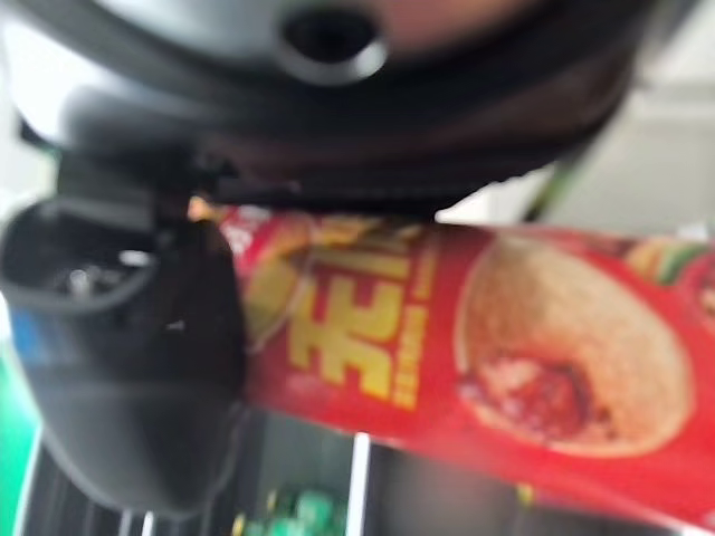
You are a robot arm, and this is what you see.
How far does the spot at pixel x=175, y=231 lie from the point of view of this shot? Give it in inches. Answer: roughly 3 inches
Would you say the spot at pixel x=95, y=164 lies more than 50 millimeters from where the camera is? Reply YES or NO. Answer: YES
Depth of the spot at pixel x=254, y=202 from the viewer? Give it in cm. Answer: roughly 10 centimeters
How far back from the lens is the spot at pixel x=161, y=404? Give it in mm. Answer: roughly 70 millimeters
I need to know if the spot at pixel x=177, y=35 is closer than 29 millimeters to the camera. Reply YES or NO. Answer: NO
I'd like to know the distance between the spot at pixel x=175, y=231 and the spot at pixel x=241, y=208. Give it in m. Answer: roughly 0.03 meters
